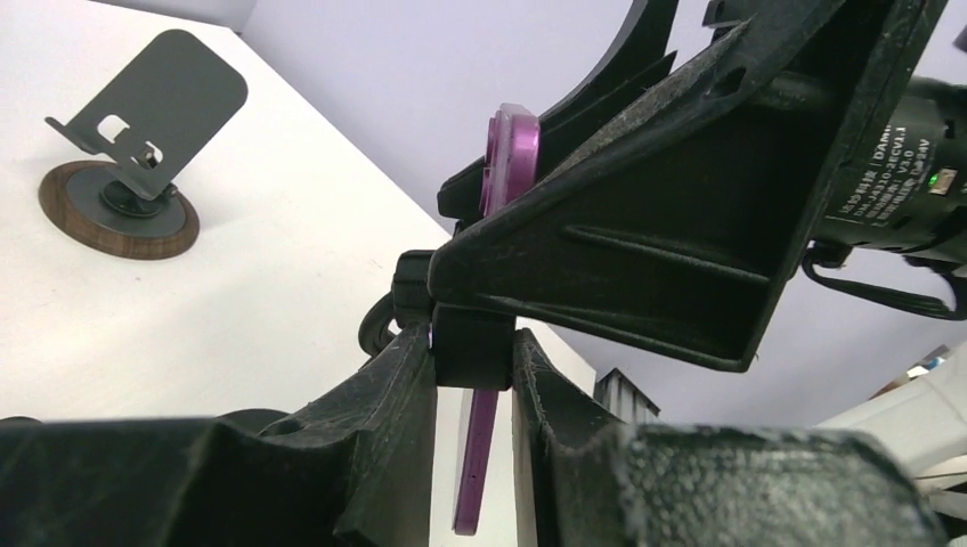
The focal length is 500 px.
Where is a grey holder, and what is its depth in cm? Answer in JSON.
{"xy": [176, 94], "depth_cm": 30.9}
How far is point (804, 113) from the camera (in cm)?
10.2
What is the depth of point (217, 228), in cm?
39.9
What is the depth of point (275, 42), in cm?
70.7
